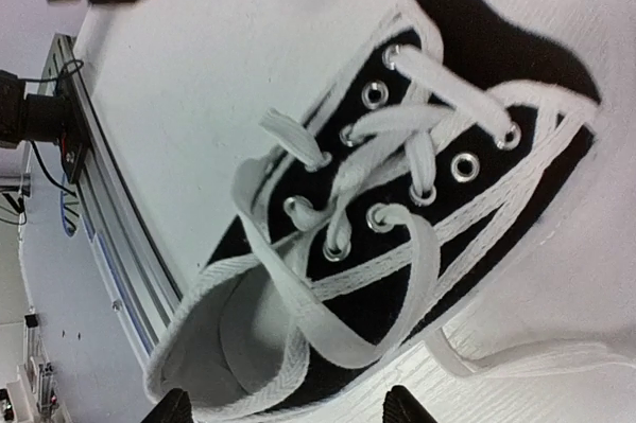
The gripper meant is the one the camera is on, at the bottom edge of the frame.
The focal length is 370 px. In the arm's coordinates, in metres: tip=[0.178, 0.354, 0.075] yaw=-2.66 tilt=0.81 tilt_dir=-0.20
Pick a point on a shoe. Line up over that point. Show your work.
Shoe: at (467, 124)
Going straight down, the gripper lands at: (325, 386)
Error right in the picture ~ 0.040 m
Error up in the picture ~ 0.077 m
Picture right, in the arm's axes = (cos(yaw), sin(yaw)) = (cos(-2.66), sin(-2.66)) = (-0.886, -0.463)
Picture up, in the arm's axes = (-sin(yaw), cos(yaw)) = (0.463, -0.886)
Move = error right * picture right + error up * picture up = 0.040 * (-0.886, -0.463) + 0.077 * (0.463, -0.886) = (0.000, -0.087) m
Goal = tip + move = (0.178, 0.354) + (0.000, -0.087) = (0.178, 0.267) m
Length of the move = sqrt(0.000**2 + (-0.087)**2) = 0.087 m
Lined up before the move (within 0.02 m)? 0.087 >= 0.02, so no
